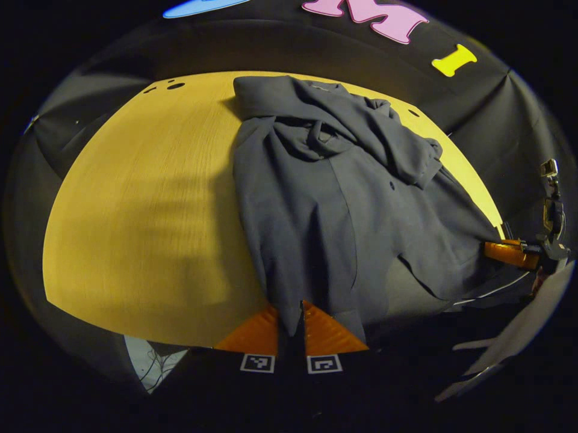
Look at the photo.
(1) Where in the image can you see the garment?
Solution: 354,204
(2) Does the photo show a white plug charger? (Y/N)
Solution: N.
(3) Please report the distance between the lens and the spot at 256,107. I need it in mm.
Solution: 244 mm.
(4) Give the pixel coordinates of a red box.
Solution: I don't see a red box.
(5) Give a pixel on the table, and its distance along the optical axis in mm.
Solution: 149,204, 187 mm
